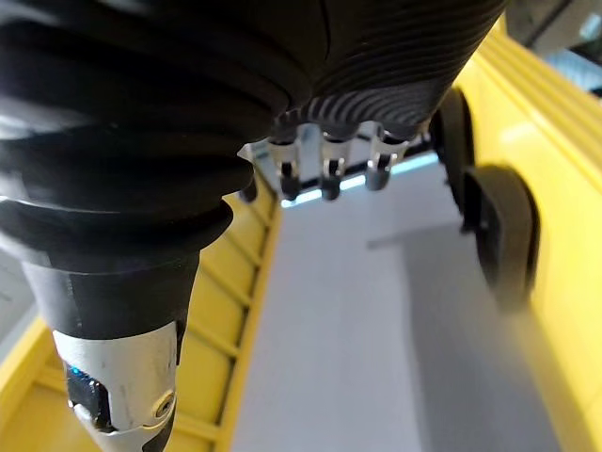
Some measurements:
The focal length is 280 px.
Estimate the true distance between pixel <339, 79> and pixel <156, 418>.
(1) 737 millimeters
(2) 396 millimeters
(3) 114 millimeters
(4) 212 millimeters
3
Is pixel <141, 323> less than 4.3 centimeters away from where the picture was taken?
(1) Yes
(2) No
2
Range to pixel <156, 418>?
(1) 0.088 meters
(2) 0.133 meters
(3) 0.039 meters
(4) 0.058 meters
1
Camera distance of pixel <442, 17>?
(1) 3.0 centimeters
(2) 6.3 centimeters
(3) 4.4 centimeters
2
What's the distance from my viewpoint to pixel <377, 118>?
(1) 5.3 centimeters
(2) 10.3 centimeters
2
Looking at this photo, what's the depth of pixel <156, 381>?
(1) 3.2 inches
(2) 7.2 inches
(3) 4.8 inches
1
